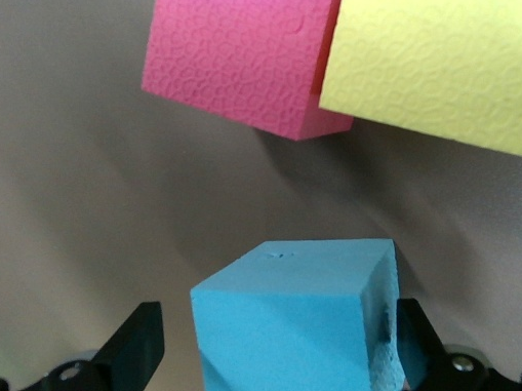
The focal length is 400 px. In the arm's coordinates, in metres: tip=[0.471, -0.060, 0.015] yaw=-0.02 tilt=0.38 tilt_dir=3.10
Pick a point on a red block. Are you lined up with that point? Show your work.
Red block: at (243, 27)
Spot straight below the gripper: (280, 306)
Gap right in the picture: about 0.008 m (measured parallel to the ground, though from here the point appears left of the landing spot)
Gap up in the picture: about 0.103 m
Picture right, in the arm's axes = (cos(yaw), sin(yaw)) = (cos(-0.02), sin(-0.02)) = (1.000, -0.020)
Picture up, in the arm's axes = (-sin(yaw), cos(yaw)) = (0.020, 1.000)
Move = gap right * picture right + gap up * picture up = 0.008 * (1.000, -0.020) + 0.103 * (0.020, 1.000) = (0.010, 0.103) m
Target = tip + move = (0.471, -0.060) + (0.010, 0.103) = (0.481, 0.043) m
Length of the move = sqrt(0.010^2 + 0.103^2) = 0.103 m
Lined up (within 0.02 m)? 0.103 >= 0.02, so no
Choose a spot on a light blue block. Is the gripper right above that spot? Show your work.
Light blue block: at (284, 325)
Spot straight below the gripper: (280, 306)
Gap right in the picture: about 0.020 m
Gap up in the picture: about 0.014 m (measured parallel to the ground, though from here the point appears below the landing spot)
Picture right, in the arm's axes = (cos(yaw), sin(yaw)) = (cos(-0.02), sin(-0.02)) = (1.000, -0.020)
Picture up, in the arm's axes = (-sin(yaw), cos(yaw)) = (0.020, 1.000)
Move = gap right * picture right + gap up * picture up = 0.020 * (1.000, -0.020) + 0.014 * (0.020, 1.000) = (0.020, 0.014) m
Target = tip + move = (0.471, -0.060) + (0.020, 0.014) = (0.491, -0.046) m
Length of the move = sqrt(0.020^2 + 0.014^2) = 0.024 m
Lined up (within 0.02 m)? 0.024 >= 0.02, so no
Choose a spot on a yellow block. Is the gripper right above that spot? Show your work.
Yellow block: at (469, 27)
Spot straight below the gripper: (280, 306)
Gap right in the picture: about 0.069 m
Gap up in the picture: about 0.097 m
Picture right, in the arm's axes = (cos(yaw), sin(yaw)) = (cos(-0.02), sin(-0.02)) = (1.000, -0.020)
Picture up, in the arm's axes = (-sin(yaw), cos(yaw)) = (0.020, 1.000)
Move = gap right * picture right + gap up * picture up = 0.069 * (1.000, -0.020) + 0.097 * (0.020, 1.000) = (0.071, 0.096) m
Target = tip + move = (0.471, -0.060) + (0.071, 0.096) = (0.542, 0.036) m
Length of the move = sqrt(0.071^2 + 0.096^2) = 0.119 m
Lined up (within 0.02 m)? 0.119 >= 0.02, so no
